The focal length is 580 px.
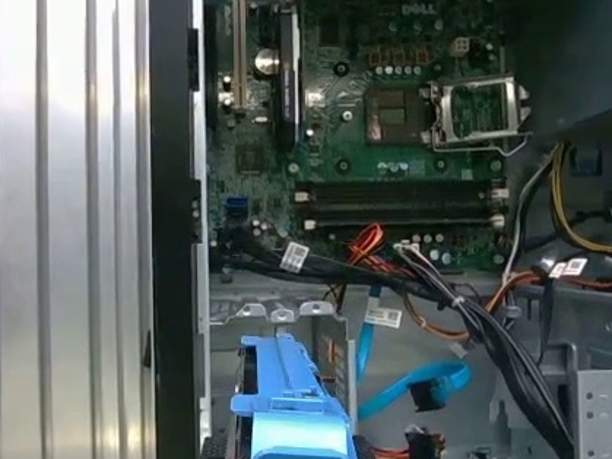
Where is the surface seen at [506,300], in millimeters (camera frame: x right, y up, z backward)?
(147, -53, -444)

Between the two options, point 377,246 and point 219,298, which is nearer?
point 377,246

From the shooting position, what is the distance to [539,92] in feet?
1.408

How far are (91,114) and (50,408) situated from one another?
0.235 m

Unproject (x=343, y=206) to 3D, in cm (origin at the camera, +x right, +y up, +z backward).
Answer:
(2.7, 1.7, -43.8)

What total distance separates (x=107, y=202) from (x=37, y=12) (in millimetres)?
162

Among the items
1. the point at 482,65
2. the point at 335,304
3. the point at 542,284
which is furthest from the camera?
the point at 482,65

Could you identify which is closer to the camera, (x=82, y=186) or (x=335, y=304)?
(x=335, y=304)

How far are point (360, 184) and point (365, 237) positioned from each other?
6.5 cm

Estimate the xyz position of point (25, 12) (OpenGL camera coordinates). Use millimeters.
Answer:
(-223, 173, -442)

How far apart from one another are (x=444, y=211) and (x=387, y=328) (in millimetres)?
101

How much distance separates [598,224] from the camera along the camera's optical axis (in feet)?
1.584

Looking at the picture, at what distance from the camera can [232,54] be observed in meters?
0.436

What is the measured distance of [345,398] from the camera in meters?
0.311

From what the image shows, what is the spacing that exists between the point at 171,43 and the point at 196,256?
10.5 cm

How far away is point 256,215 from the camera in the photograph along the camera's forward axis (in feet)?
1.445

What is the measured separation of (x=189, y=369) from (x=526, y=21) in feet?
1.156

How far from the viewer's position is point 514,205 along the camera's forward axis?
18.60 inches

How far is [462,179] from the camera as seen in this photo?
1.517 ft

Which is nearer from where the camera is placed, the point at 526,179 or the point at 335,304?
the point at 335,304

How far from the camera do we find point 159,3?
0.279 metres

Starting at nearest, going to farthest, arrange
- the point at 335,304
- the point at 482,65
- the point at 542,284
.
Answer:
the point at 335,304 < the point at 542,284 < the point at 482,65

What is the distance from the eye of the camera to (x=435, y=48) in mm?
463
